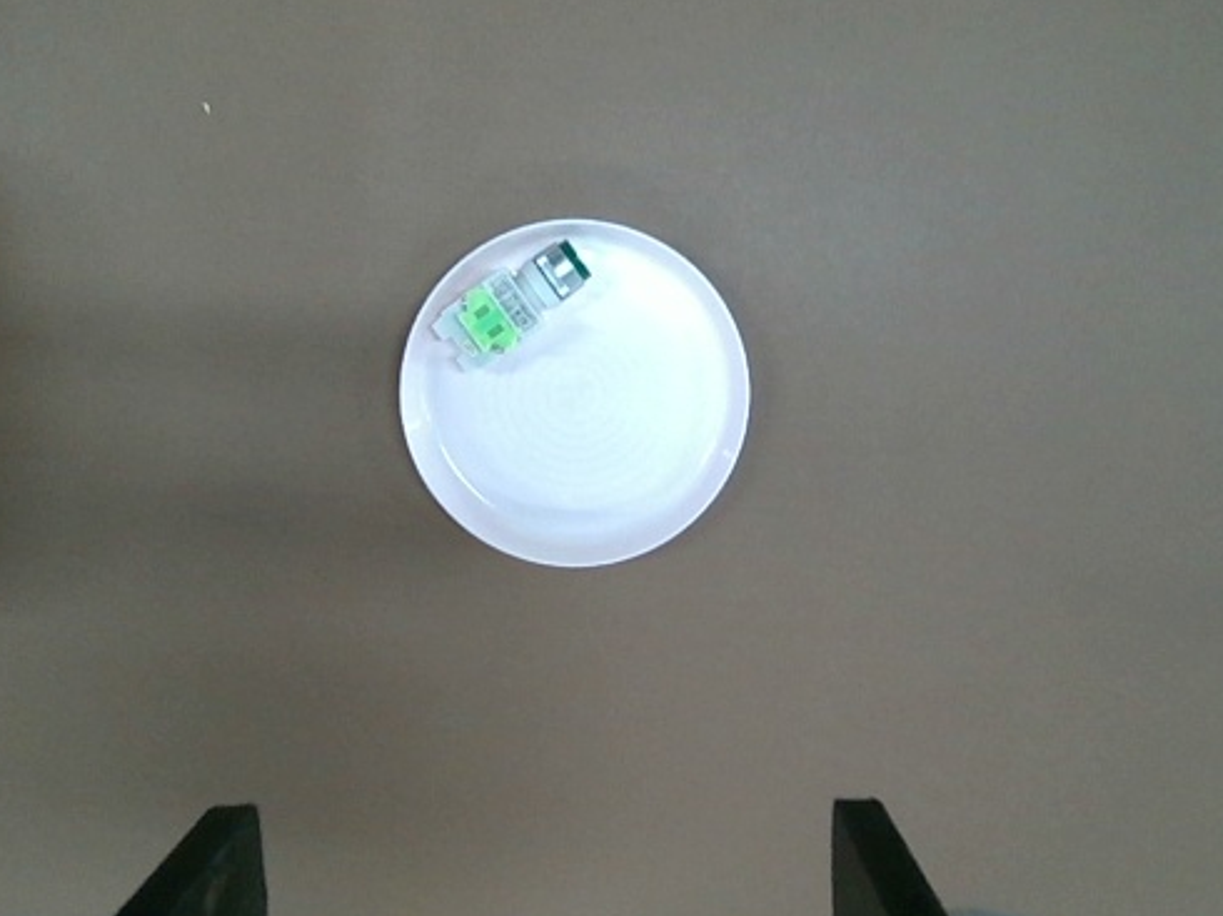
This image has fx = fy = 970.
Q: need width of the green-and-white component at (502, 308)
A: Somewhere near 3.5 cm.
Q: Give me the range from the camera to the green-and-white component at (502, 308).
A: That's 48.6 cm.
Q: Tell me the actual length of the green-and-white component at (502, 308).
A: around 7.7 cm
